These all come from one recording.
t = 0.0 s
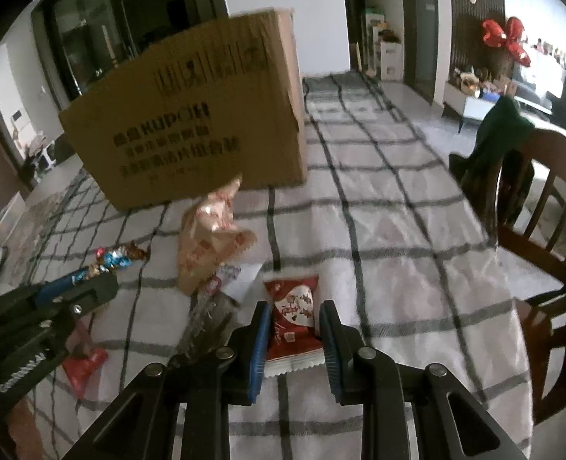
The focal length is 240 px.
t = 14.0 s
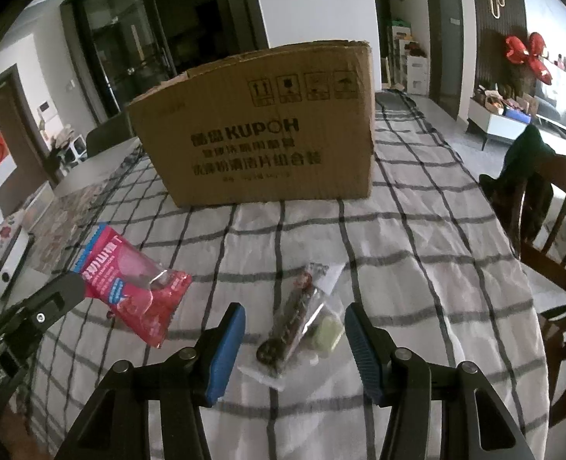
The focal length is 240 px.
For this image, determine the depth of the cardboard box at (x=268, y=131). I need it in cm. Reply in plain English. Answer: Somewhere near 19.3 cm.
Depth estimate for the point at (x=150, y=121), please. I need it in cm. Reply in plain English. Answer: Maybe 19.3 cm.
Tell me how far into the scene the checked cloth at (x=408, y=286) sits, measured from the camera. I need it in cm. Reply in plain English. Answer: Roughly 16.0 cm from the viewpoint.
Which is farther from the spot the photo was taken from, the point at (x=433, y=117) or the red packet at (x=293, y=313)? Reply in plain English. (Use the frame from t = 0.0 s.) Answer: It's the point at (x=433, y=117).
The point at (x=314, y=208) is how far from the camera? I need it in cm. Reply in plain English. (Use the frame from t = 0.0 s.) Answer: Its depth is about 19.1 cm.
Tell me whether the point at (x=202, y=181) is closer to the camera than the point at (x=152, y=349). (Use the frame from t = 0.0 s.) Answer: no
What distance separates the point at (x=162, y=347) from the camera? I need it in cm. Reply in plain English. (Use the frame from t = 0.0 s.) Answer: The point at (x=162, y=347) sits about 13.4 cm away.
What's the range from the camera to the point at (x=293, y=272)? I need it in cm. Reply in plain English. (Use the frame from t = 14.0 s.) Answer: Roughly 19.3 cm from the viewpoint.
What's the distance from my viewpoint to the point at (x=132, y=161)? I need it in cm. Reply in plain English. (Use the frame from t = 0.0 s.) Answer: Close to 18.8 cm.
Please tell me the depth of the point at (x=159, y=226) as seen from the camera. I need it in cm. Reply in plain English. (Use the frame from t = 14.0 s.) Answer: Roughly 27.7 cm.
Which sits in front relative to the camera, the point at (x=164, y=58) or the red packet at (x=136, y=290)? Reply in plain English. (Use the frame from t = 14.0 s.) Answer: It looks like the red packet at (x=136, y=290) is nearer.
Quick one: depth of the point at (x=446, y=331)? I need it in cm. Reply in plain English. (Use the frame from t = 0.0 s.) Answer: Looks like 10.8 cm.
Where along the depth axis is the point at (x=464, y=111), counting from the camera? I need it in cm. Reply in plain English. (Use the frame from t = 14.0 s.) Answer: Looks like 170.2 cm.
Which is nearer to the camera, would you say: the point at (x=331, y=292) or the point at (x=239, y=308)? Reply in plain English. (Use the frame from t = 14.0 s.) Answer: The point at (x=239, y=308), by the look of it.
